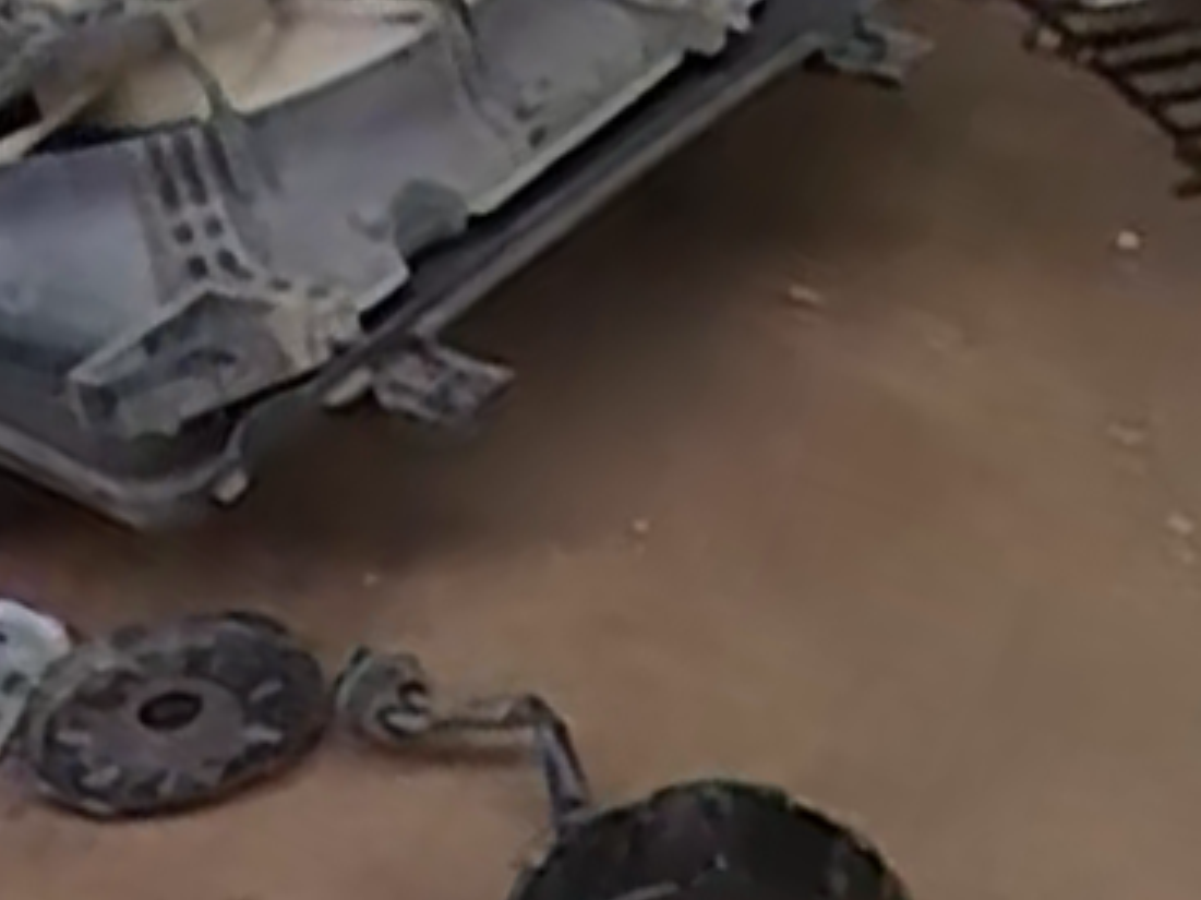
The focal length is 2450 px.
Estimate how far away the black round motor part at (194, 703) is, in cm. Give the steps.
Edge pixels: (19, 743), (329, 688)
Real size ~ 10.9 cm
Size in pixels = sqrt((329 - 19)**2 + (743 - 688)**2) = 315 px
Distance = focal length * real size / size in pixels = 2450 * 10.9 / 315 = 84.8 cm
